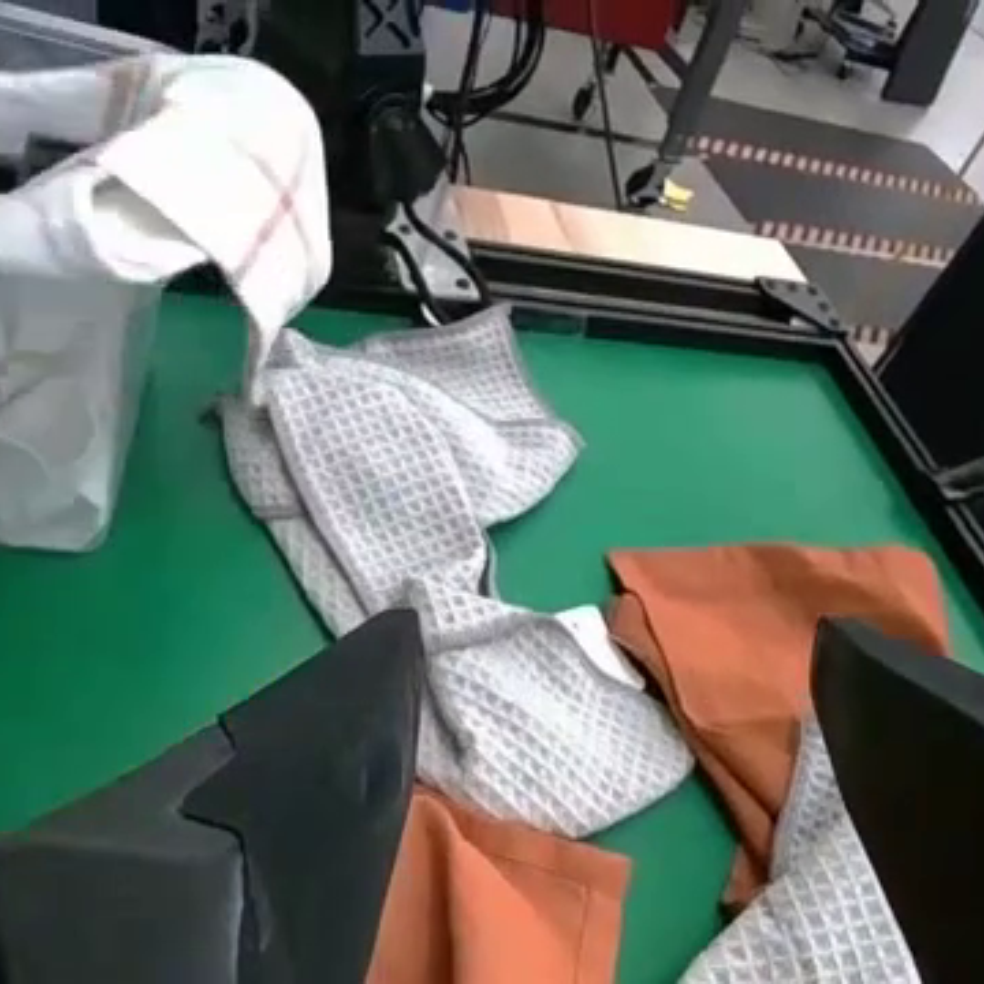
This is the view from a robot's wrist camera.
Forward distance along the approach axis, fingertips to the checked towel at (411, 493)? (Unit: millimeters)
290 millimeters
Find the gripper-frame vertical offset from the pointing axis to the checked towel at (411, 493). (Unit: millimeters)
90 millimeters down
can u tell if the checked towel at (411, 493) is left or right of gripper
left
